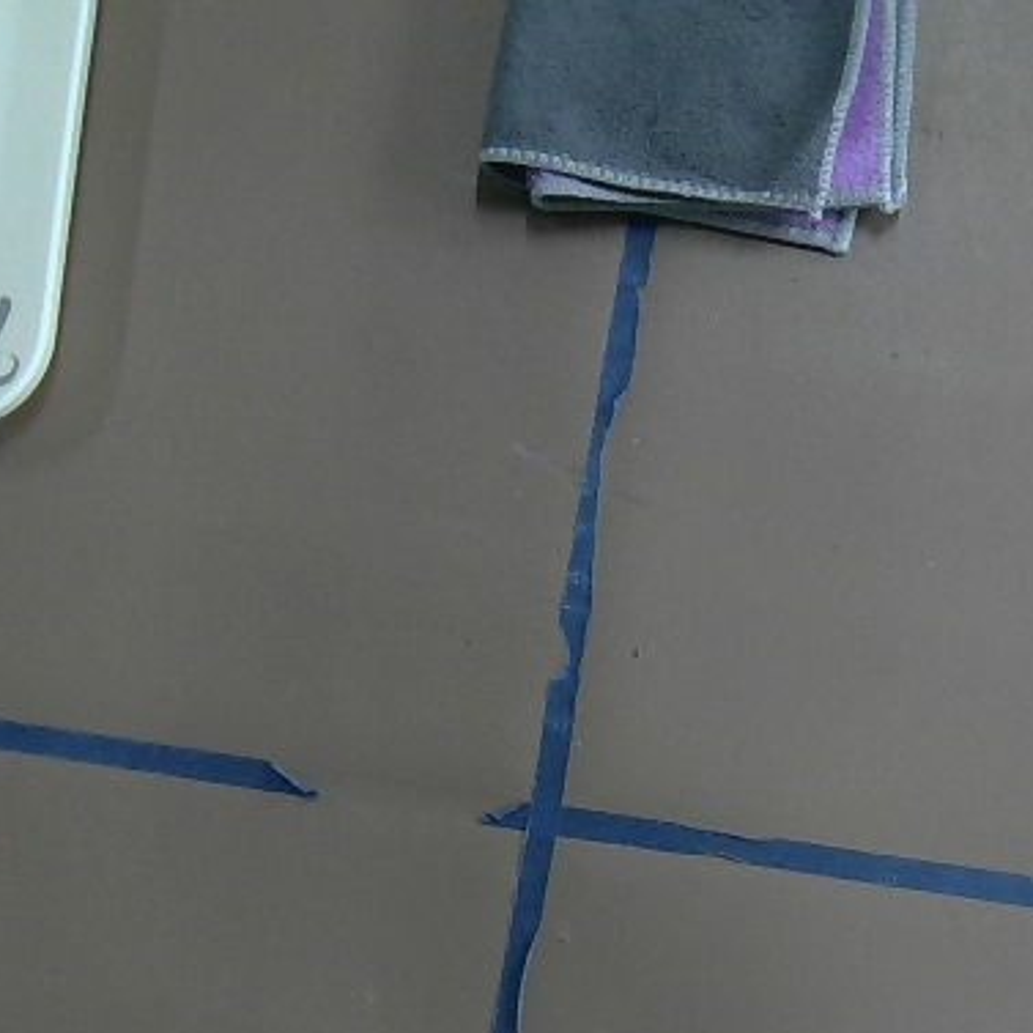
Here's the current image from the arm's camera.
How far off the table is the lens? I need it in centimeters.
Around 41.3 centimetres
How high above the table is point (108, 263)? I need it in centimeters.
Around 0.0 centimetres
